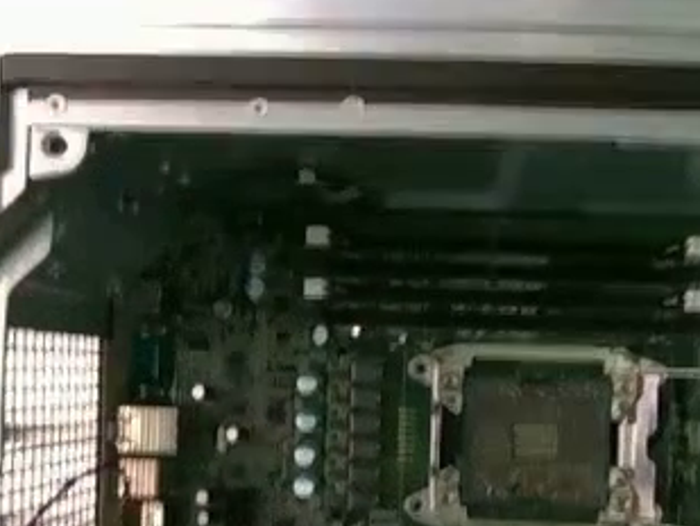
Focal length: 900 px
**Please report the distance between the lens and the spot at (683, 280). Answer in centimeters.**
34.5 cm

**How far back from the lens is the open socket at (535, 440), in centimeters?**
35.0 cm

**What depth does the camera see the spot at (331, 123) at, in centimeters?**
22.4 cm

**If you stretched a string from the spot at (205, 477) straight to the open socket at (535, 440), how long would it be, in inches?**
5.3 in

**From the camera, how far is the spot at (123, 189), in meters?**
0.289 m

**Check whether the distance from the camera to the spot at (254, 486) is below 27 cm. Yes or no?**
No

